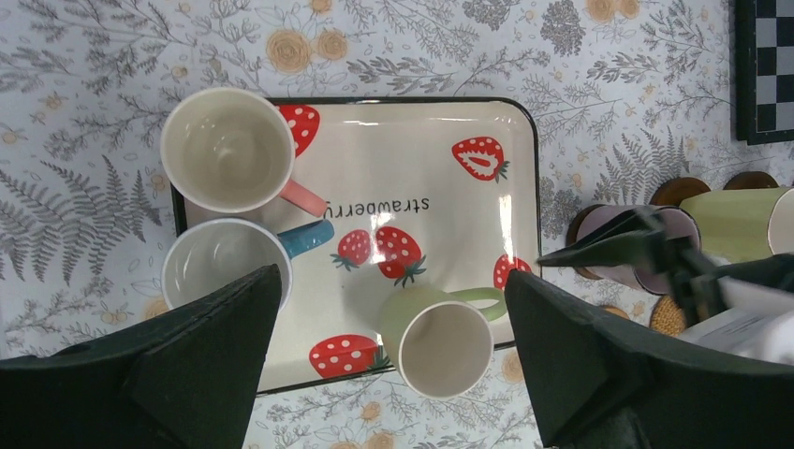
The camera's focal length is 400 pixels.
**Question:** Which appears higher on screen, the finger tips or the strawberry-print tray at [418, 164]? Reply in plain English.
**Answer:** The strawberry-print tray at [418, 164] is higher in the 2D image.

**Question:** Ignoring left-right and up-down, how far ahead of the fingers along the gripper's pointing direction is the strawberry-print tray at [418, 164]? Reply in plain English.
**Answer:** Looks like 23cm.

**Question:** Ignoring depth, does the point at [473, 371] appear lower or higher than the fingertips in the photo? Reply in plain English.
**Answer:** In the photo, the point at [473, 371] appears lower than the fingertips.

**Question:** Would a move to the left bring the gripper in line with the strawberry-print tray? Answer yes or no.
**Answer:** No.

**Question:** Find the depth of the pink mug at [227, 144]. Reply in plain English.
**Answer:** The depth is 35cm.

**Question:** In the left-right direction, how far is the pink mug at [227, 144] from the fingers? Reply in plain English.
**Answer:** Probably 15cm to the left.

